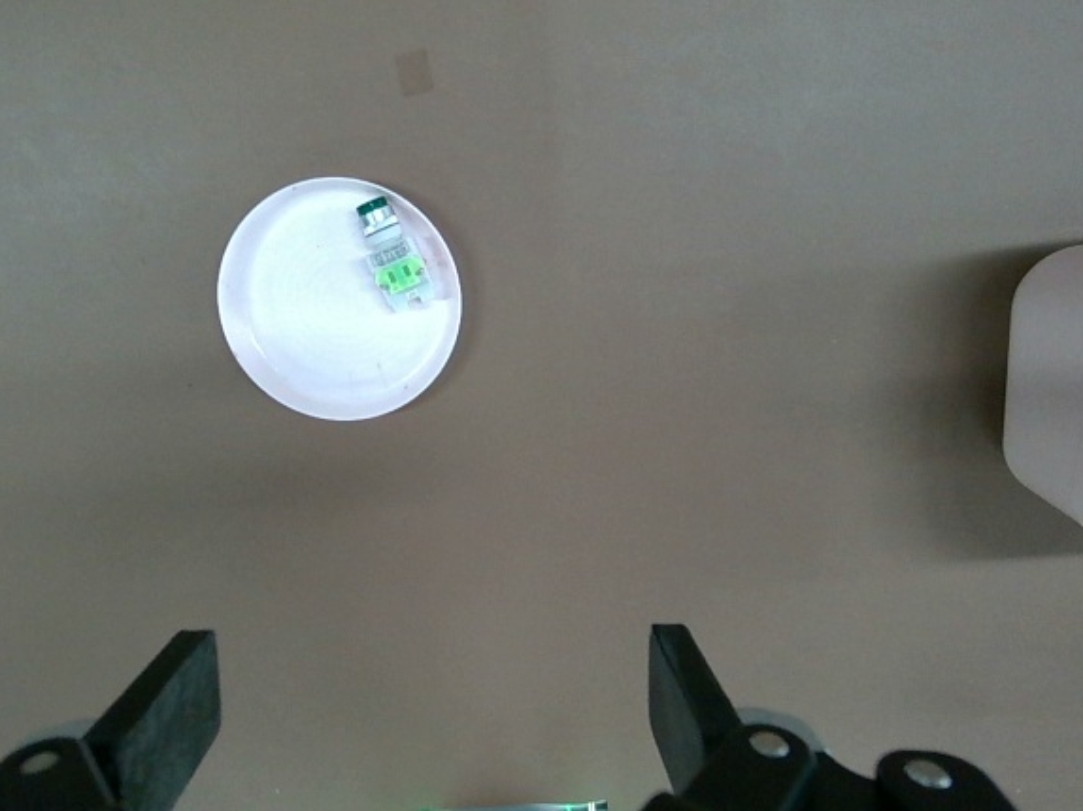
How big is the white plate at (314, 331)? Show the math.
Real size ≈ 18.6 cm
Edge pixels: (252, 211), (427, 386)
Size in pixels = √((427 - 252)² + (386 - 211)²) = 247 px
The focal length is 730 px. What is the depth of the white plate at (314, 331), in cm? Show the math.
Distance from the camera = focal length × real size / size in pixels = 730 × 18.6 / 247 = 55.0 cm
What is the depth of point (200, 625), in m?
0.634
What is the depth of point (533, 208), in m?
0.553
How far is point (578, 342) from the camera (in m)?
0.574
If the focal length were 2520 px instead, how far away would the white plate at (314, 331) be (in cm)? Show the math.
Distance from the camera = focal length × real size / size in pixels = 2520 × 18.6 / 247 = 189.8 cm
